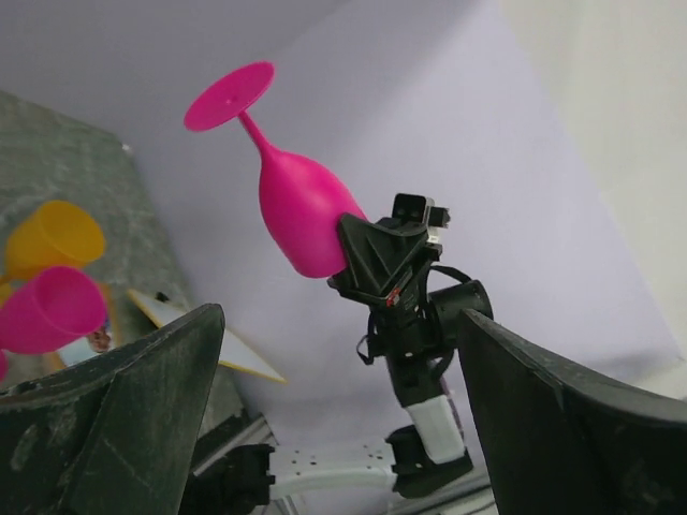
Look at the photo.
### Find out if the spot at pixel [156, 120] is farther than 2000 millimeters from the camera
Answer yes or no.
no

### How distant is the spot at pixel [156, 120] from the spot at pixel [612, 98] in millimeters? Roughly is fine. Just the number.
998

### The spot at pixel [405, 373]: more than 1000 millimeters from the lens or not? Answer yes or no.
no

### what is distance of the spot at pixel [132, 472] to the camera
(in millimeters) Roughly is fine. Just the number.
90

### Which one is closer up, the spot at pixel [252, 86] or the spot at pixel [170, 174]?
spot at pixel [252, 86]

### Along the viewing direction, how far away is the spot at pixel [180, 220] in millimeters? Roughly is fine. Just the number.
1006

